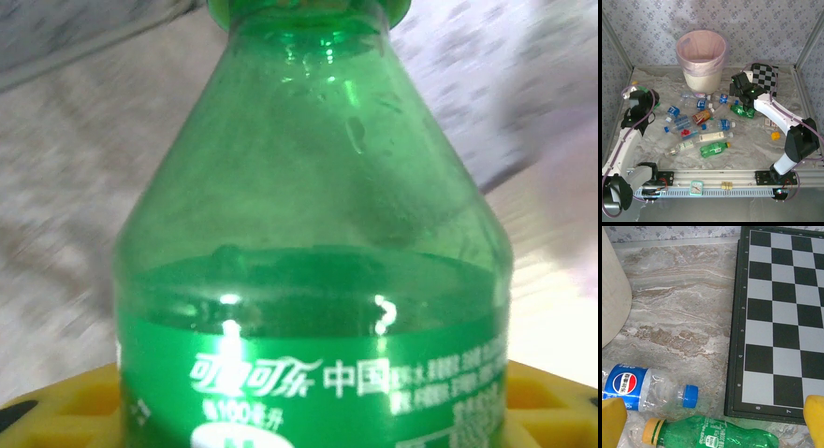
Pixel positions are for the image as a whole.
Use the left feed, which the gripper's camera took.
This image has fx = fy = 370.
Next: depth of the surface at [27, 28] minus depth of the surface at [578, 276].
98 mm farther.
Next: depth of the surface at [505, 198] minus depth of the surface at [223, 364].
271 mm farther.
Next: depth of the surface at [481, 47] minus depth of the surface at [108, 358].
152 mm farther.
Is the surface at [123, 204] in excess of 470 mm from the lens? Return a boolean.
false
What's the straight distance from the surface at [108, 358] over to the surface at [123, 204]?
About 123 mm apart.
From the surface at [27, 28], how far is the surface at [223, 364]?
I'd say 428 mm.
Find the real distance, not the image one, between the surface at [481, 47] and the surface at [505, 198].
~196 mm
